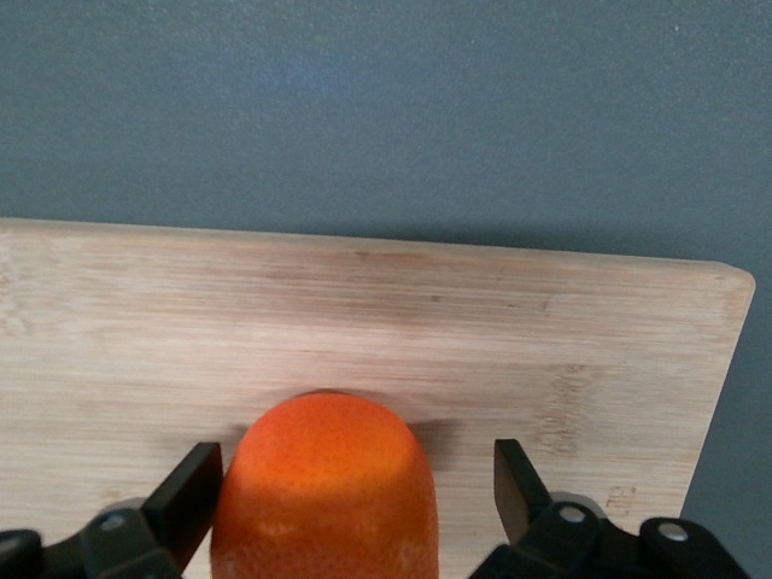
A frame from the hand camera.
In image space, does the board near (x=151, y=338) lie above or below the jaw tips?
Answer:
Above
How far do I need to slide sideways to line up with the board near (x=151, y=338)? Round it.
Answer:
Left: 7 cm
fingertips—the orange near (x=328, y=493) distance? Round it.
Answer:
5 cm
